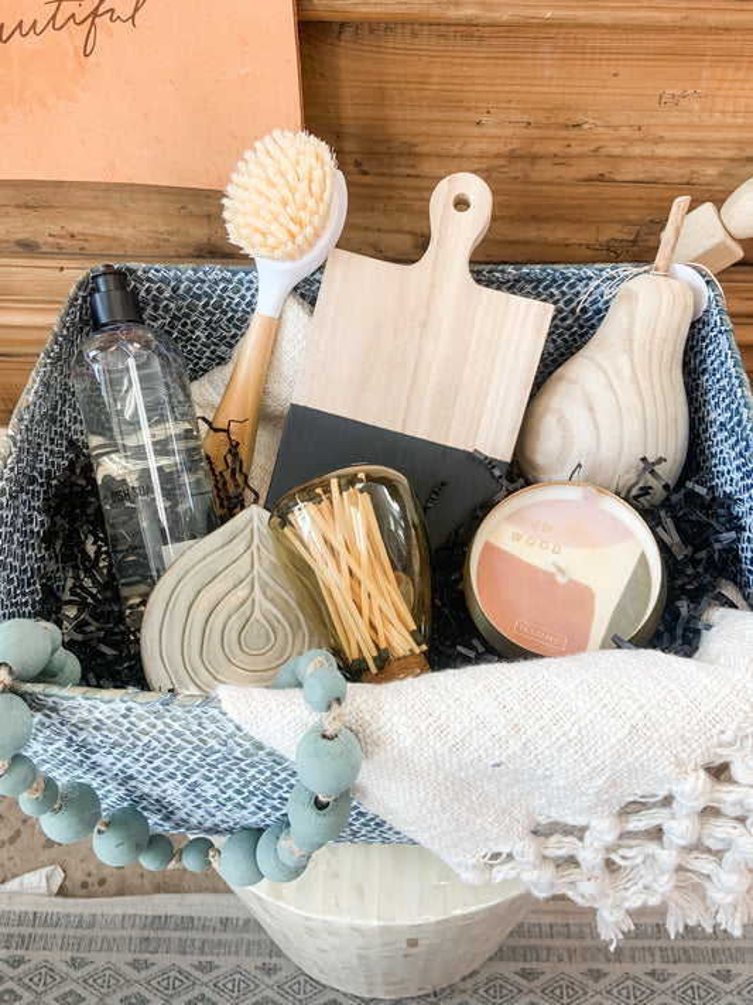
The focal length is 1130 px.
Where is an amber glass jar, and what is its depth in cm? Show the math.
Location: (360, 567)
Edges: (329, 477), (397, 674)
Span in the image = sqrt((397 - 329)**2 + (674 - 477)**2) = 208 px
Real span ~ 9.5 cm
Distance from the camera = focal length * real span / span in the image = 1130 * 9.5 / 208 = 51.6 cm
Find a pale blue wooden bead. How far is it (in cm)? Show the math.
Location: (315, 819)
Edges: (288, 814), (346, 820)
Span in the image = sqrt((346 - 288)**2 + (820 - 814)**2) = 58 px
Real span ~ 2.2 cm
Distance from the camera = focal length * real span / span in the image = 1130 * 2.2 / 58 = 42.9 cm
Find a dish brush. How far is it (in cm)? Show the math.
Location: (286, 253)
Edges: (221, 510), (303, 134)
Span in the image = sqrt((303 - 221)**2 + (510 - 134)**2) = 385 px
Real span ~ 18.4 cm
Distance from the camera = focal length * real span / span in the image = 1130 * 18.4 / 385 = 54.0 cm
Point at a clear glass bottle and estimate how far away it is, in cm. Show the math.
Location: (141, 441)
Edges: (110, 266), (139, 625)
Span in the image = sqrt((139 - 110)**2 + (625 - 266)**2) = 360 px
Real span ~ 17.6 cm
Distance from the camera = focal length * real span / span in the image = 1130 * 17.6 / 360 = 55.2 cm
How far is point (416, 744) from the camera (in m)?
0.425
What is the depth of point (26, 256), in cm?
65.7
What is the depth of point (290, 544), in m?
0.511
